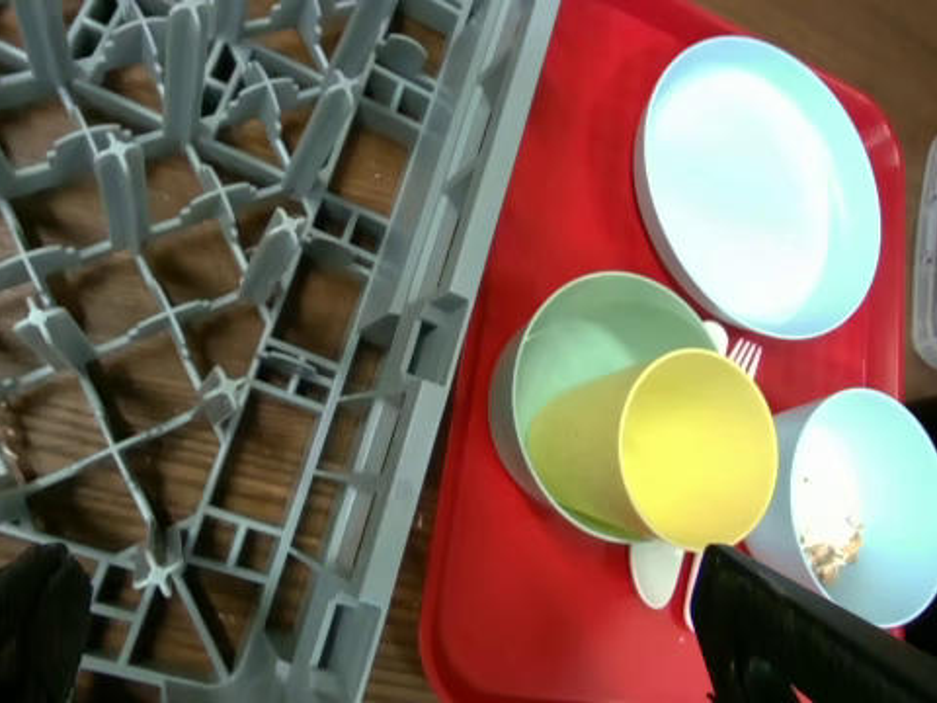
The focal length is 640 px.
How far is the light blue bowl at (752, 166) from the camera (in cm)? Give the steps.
Physical span ≈ 18.2 cm
Edges: (687, 51), (827, 330)
Span in the image = √((827 - 687)² + (330 - 51)²) = 312 px
Distance from the camera = focal length × physical span / span in the image = 640 × 18.2 / 312 = 37.3 cm
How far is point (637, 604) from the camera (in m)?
0.317
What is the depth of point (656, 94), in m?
0.350
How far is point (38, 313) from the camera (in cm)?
16.2
